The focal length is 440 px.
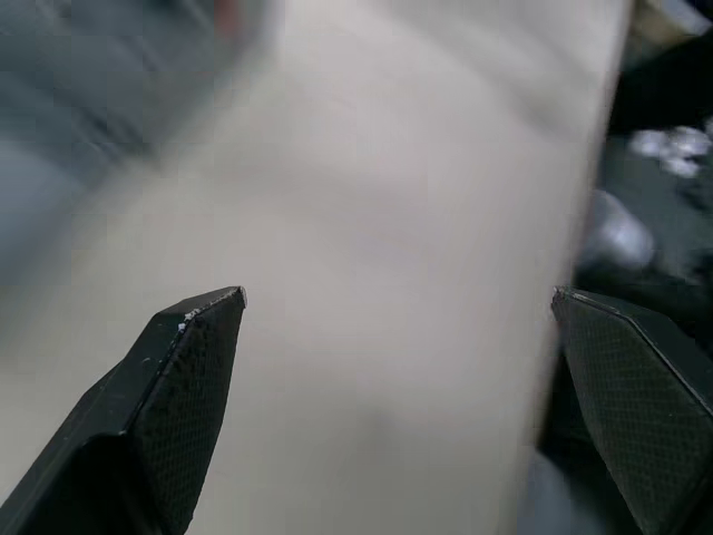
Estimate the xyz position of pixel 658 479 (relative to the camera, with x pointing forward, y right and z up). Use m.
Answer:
(0.063, 0.044, -0.031)

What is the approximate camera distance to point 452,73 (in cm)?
22.3

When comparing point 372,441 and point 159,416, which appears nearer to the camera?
point 159,416

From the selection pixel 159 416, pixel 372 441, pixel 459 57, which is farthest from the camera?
pixel 459 57

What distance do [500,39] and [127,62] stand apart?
0.198 m

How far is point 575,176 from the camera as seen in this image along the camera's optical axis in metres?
0.219

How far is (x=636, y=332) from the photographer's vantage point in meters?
0.070

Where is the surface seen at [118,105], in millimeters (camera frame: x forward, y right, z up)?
(155, -84, 57)

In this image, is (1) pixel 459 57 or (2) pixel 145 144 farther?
(1) pixel 459 57

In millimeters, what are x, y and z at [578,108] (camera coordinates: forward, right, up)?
(246, 125, 89)

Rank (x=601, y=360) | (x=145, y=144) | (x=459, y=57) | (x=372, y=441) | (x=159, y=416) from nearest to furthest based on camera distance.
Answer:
(x=159, y=416) < (x=601, y=360) < (x=372, y=441) < (x=145, y=144) < (x=459, y=57)

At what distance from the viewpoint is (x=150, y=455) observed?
5.8 cm

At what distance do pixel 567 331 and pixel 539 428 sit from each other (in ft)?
0.243

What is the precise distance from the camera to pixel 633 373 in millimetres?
70

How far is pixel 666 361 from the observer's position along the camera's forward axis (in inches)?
2.50

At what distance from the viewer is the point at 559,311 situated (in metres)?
0.100

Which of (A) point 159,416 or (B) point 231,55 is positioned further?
(B) point 231,55

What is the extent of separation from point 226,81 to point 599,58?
0.240 meters

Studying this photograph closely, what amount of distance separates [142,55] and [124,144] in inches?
1.48

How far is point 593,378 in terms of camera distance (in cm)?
8.3

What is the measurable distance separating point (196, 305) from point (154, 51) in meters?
0.131

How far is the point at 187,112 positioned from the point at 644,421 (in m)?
0.165

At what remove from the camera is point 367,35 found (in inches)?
8.46
